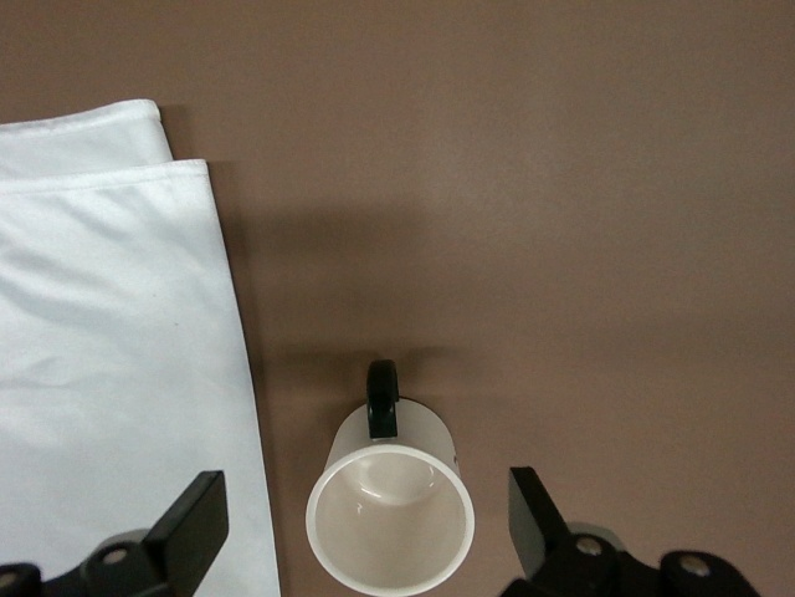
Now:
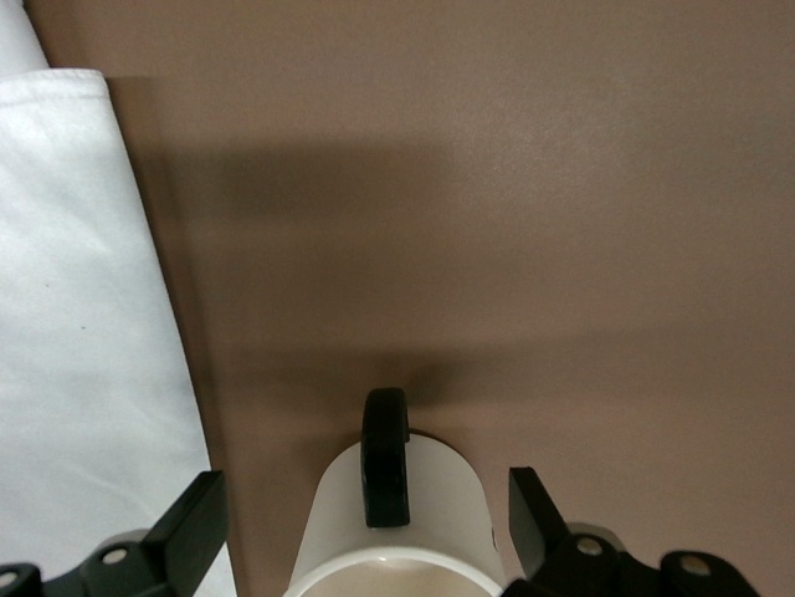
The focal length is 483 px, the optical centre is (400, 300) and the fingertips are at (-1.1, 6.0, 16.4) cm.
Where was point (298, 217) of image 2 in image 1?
[325, 251]
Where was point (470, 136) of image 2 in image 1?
[435, 196]
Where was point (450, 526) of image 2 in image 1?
[425, 441]
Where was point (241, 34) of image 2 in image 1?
[291, 135]
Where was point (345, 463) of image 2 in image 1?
[355, 418]
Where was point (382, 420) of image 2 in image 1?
[379, 375]
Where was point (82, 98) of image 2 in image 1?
[196, 176]
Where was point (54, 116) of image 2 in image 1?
[178, 187]
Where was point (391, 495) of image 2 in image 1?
[387, 415]
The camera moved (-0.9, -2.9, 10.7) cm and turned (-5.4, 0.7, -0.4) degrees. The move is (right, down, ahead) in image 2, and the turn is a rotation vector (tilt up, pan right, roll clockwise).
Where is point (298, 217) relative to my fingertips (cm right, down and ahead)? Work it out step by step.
In image 1: (325, 251)
Lens distortion: small
Corrected for the turn = (325, 251) rotated by (5.4, -0.7, 0.4) degrees = (318, 204)
Disparity in x = 318 - 298 = 20 px
Pixels from centre = 318 - 400 = -82 px
Depth = (focal length * move right - pixels from centre * move ahead) / disparity = (483 * (-0.9) - (-82) * 10.7) / 20 = (-434.7 - (-877.4)) / 20 = 442.7 / 20 = 22.1 cm
Right of the camera = (x - centre x) * depth / focal length = (298 - 400) * 22.1 / 483 = -4.7 cm
Down from the camera = (y - centre y) * depth / focal length = (217 - 300) * 22.1 / 483 = -3.8 cm
From the fingertips = (right, down, depth) - fingertips = (-4.7, -3.8, 22.1) - (-1.1, 6.0, 16.4) = (-3.6, -9.8, 5.7) cm
Between the fingers? no
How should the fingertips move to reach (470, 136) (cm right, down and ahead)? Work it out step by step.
In image 1: (435, 196)
Lens distortion: small
Corrected for the turn = (435, 196) rotated by (5.4, -0.7, 0.4) degrees = (431, 148)
Disparity in x = 431 - 470 = -39 px
Pixels from centre = 431 - 400 = 31 px
Depth = (focal length * move right - pixels from centre * move ahead) / disparity = (483 * (-0.9) - 31 * 10.7) / (-39) = (-434.7 - 331.7) / (-39) = -766.4 / (-39) = 19.7 cm
Right of the camera = (x - centre x) * depth / focal length = (470 - 400) * 19.7 / 483 = 2.9 cm
Down from the camera = (y - centre y) * depth / focal length = (136 - 300) * 19.7 / 483 = -6.7 cm
From the fingertips = (right, down, depth) - fingertips = (2.9, -6.7, 19.7) - (-1.1, 6.0, 16.4) = (4.0, -12.7, 3.3) cm
Between the fingers? no
